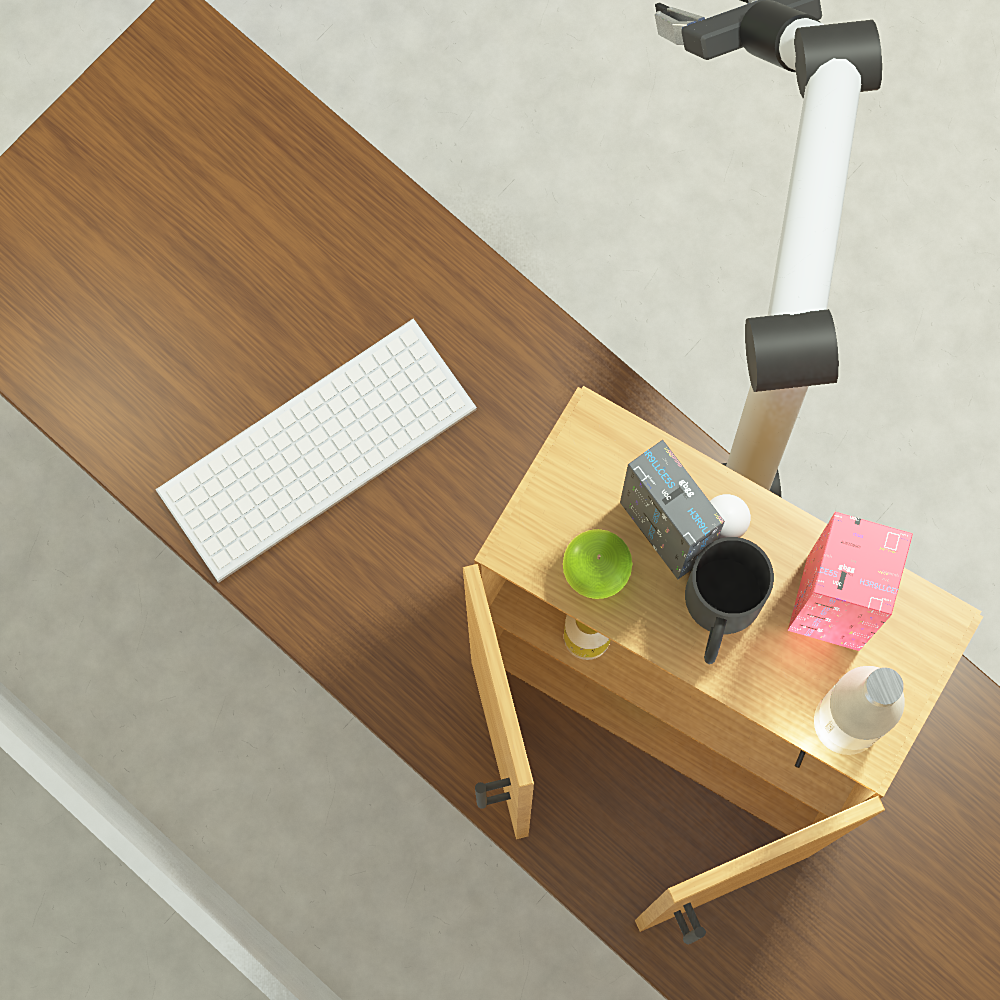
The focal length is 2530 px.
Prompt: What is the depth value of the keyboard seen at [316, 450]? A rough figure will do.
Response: 2.9 m.

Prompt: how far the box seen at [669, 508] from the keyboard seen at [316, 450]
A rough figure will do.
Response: 0.8 m.

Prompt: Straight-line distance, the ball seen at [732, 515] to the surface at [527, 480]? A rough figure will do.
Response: 0.2 m.

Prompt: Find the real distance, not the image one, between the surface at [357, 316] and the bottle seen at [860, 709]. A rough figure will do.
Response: 1.1 m.

